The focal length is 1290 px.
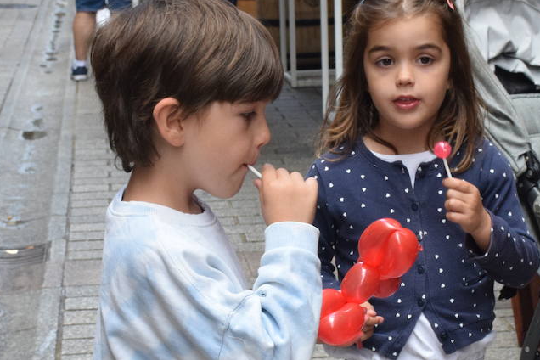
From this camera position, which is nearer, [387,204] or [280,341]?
[280,341]

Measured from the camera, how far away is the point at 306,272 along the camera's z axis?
78.4 inches

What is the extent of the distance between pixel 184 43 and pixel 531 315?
1861mm

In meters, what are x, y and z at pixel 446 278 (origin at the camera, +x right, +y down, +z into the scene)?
(0.35, 0.20, 2.57)

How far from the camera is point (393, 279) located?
2.33 m

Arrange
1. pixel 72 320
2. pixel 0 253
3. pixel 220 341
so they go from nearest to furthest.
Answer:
pixel 220 341 < pixel 72 320 < pixel 0 253

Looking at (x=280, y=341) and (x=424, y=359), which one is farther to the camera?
(x=424, y=359)

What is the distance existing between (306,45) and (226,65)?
26.3 ft

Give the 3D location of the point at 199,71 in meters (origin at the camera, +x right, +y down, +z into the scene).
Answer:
(-0.11, -0.17, 2.02)

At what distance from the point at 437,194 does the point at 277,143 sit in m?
5.76

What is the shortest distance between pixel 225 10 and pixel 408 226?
2.28 feet

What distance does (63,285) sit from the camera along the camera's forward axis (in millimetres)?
5646

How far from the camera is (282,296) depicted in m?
1.96

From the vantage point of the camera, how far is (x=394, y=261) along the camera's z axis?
2.25 meters

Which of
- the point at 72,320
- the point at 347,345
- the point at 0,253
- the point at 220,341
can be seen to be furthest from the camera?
the point at 0,253

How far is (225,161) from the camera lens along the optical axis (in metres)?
2.05

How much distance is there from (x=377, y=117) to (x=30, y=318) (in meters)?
3.10

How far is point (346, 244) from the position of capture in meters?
2.64

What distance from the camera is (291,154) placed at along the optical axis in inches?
314

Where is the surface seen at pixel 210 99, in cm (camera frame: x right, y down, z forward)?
(-9, -12, 203)

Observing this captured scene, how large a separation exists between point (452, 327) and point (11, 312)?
3.40 m

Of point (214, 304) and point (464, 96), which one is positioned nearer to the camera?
point (214, 304)

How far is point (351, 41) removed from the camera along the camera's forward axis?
272cm
